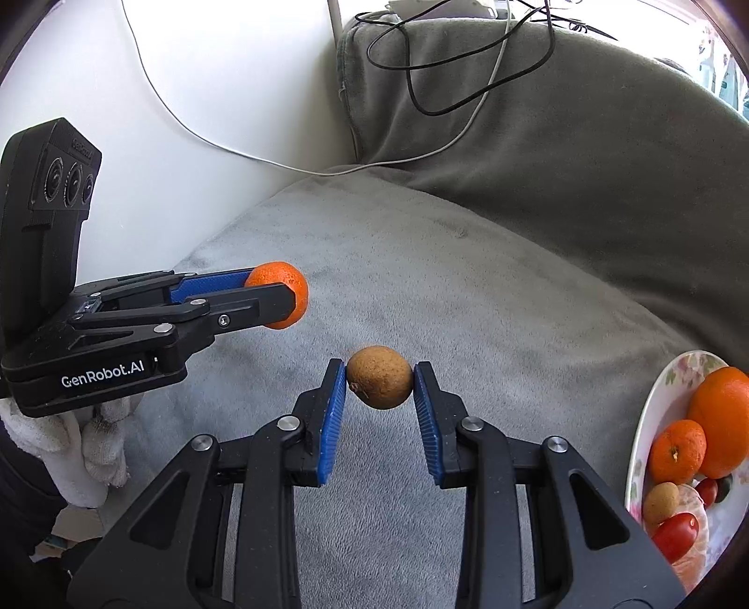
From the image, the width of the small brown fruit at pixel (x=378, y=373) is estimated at 2.9 centimetres.
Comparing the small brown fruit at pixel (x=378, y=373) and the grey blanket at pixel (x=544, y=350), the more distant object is the grey blanket.
